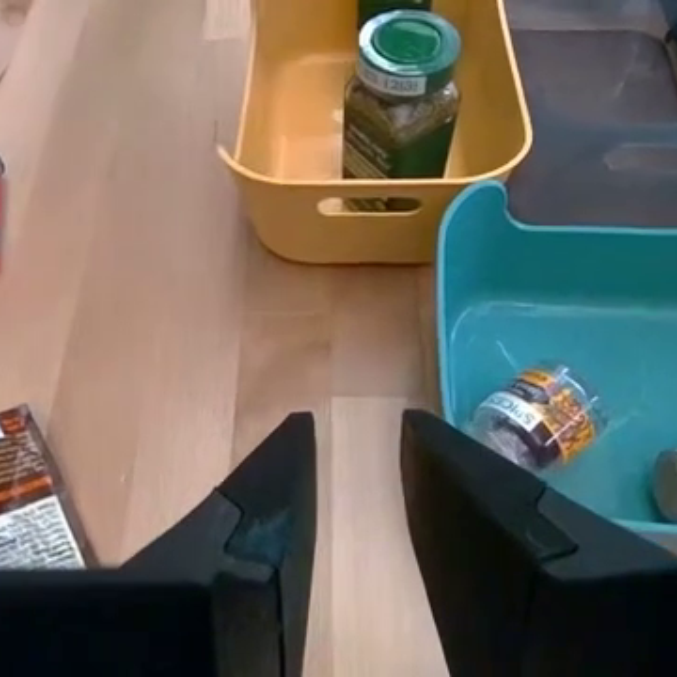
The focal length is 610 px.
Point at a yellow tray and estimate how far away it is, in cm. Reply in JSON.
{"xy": [284, 162], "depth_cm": 39.0}
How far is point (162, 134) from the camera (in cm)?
41.5
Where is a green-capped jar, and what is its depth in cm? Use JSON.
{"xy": [401, 93], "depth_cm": 27.0}
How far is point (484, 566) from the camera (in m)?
0.071
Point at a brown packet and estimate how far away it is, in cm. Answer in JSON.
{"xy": [25, 535], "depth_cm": 26.5}
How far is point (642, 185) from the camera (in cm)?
31.4
